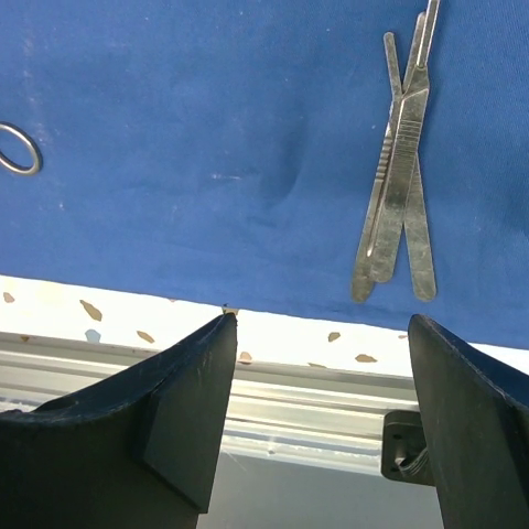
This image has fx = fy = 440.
What lateral correction lines the TCP up with the cloth near (x=208, y=132)?
=> Left by 5.0 cm
What's the range from the camera to the cloth near (x=208, y=132)?
=> Approximately 18.9 cm
